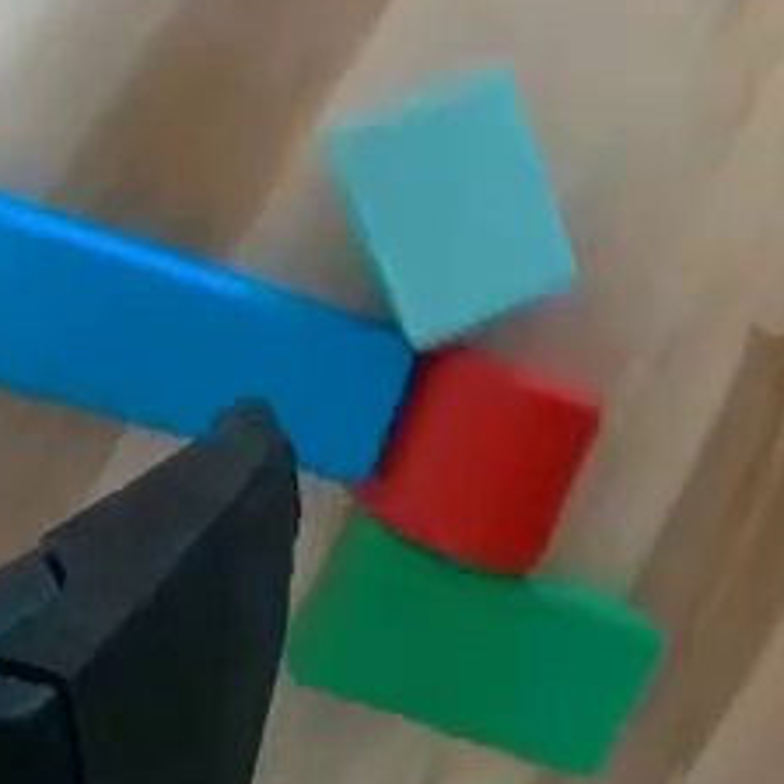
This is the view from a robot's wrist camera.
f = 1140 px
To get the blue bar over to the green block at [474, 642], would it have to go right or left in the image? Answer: right
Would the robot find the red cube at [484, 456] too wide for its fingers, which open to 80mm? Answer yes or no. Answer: no
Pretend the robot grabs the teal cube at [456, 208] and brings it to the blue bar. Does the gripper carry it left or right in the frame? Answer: left
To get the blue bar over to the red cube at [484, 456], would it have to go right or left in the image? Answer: right
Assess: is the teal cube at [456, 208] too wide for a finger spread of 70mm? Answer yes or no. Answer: no
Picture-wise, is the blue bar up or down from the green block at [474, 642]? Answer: up
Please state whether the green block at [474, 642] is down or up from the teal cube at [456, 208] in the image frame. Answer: down
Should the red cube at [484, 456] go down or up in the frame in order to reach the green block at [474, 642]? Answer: down
